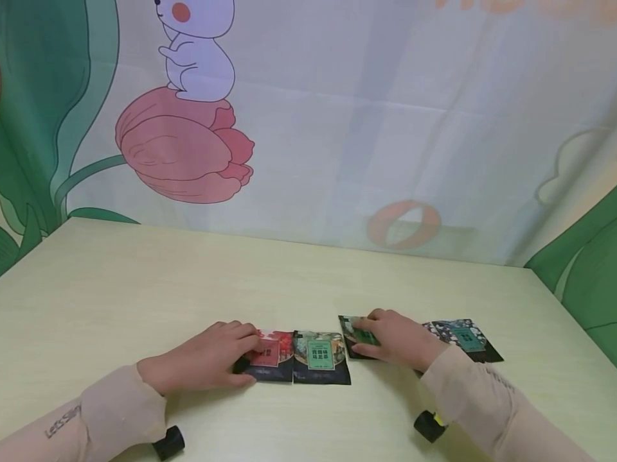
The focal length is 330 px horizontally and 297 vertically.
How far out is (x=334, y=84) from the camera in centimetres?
51.5

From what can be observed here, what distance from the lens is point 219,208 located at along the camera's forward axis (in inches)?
25.90

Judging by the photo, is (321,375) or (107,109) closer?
(321,375)

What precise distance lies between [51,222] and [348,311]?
587 mm

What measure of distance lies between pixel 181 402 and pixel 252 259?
0.297 metres

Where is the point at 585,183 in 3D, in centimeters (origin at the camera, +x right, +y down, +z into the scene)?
(51.5, -9.9, 63.0)

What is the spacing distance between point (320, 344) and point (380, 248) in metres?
0.294

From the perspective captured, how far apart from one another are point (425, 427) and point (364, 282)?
292mm

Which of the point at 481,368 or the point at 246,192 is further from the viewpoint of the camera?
the point at 246,192

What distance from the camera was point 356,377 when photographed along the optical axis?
1.499 ft

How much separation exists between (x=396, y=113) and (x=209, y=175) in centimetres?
34.6

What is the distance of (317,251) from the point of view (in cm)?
69.5

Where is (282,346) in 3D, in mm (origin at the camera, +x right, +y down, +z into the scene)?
(-38, 186, 481)

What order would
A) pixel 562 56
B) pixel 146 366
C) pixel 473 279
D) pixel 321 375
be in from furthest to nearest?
1. pixel 473 279
2. pixel 562 56
3. pixel 321 375
4. pixel 146 366

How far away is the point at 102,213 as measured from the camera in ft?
2.220

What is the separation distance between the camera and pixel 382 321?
1.526 ft

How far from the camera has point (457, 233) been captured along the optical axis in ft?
2.249

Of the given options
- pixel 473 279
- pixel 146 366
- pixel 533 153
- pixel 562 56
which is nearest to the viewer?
pixel 146 366

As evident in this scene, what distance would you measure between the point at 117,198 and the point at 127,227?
69mm

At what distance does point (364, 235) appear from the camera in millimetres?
691

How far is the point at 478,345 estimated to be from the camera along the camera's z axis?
538 millimetres

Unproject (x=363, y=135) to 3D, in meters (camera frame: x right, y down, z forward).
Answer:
(0.092, -0.179, 0.565)

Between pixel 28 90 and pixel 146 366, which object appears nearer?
pixel 146 366
